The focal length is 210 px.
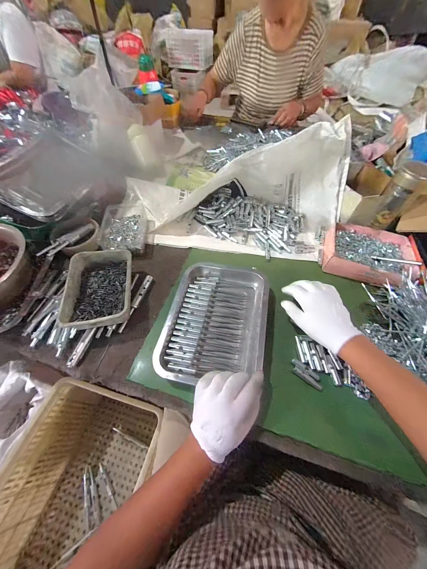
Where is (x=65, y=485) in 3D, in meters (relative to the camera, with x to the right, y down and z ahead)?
(-0.521, 0.708, 0.743)

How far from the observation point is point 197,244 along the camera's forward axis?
22.36 inches

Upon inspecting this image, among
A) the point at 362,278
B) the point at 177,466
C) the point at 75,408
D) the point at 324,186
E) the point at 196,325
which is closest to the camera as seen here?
the point at 177,466

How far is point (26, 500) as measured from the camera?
0.632 meters

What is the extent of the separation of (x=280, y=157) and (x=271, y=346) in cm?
41.9

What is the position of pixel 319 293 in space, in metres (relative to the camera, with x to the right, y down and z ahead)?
(0.188, 0.017, 0.372)

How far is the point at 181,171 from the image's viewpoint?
0.756 m

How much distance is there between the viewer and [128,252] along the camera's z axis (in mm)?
471

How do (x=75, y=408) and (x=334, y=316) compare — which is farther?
(x=75, y=408)

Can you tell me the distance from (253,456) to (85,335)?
42.3 centimetres

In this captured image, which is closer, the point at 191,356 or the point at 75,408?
the point at 191,356

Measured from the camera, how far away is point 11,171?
1.730 ft

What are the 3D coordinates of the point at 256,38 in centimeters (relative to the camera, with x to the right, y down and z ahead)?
(19.3, -111.1, 95.1)

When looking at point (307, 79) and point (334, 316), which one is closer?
point (334, 316)

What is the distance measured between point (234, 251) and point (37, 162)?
579 millimetres

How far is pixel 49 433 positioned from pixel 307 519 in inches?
29.63

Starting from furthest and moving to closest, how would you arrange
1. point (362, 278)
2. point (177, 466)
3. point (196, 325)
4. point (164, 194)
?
point (164, 194) > point (362, 278) > point (196, 325) > point (177, 466)

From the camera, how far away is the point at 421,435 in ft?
0.855

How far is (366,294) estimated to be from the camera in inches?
18.40

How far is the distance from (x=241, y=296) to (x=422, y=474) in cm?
38.7

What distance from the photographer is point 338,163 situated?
52.4 cm

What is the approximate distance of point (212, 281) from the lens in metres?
0.494

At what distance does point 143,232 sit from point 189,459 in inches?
19.84
